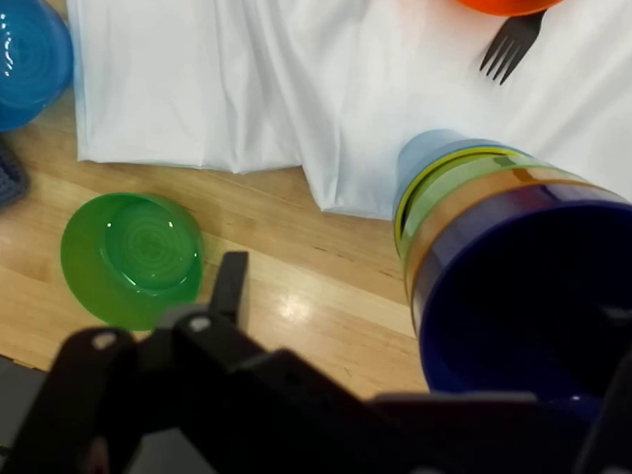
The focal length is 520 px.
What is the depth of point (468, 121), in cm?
39.6
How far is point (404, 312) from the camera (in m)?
0.454
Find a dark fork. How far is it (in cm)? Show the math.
Position in the image: (511, 44)
Endpoints: (498, 31), (527, 51)
Size in pixels = sqrt((527 - 498)**2 + (51 - 31)**2) = 35 px
True size ~ 2.6 cm
Depth = focal length * true size / size in pixels = 520 * 2.6 / 35 = 38.6 cm
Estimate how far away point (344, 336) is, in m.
0.468
